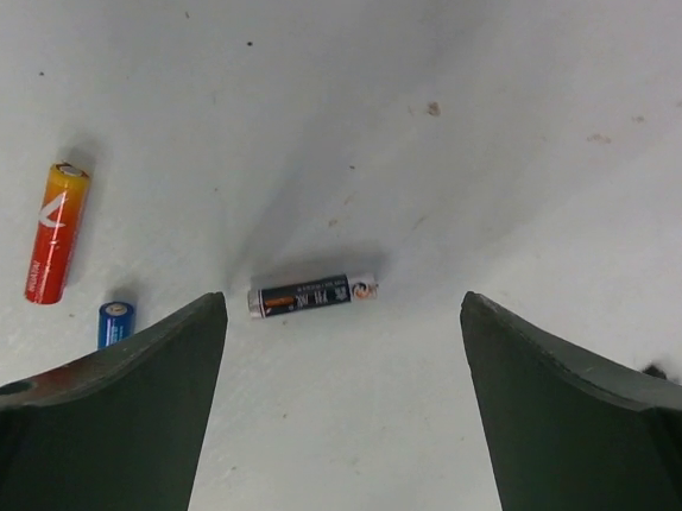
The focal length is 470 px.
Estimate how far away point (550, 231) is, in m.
0.164
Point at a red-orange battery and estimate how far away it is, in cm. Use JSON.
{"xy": [57, 232], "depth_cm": 13.3}
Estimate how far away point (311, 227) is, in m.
0.153
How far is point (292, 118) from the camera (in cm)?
13.8
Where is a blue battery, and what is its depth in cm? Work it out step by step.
Location: (115, 320)
Edges: (98, 325), (134, 325)
Size in the image = 134 - 98 = 36 px
Actual size ≈ 1.1 cm
Depth = focal length · actual size / size in the image = 470 · 1.1 / 36 = 14.4 cm
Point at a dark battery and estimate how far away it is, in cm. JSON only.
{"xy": [313, 295], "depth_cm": 15.4}
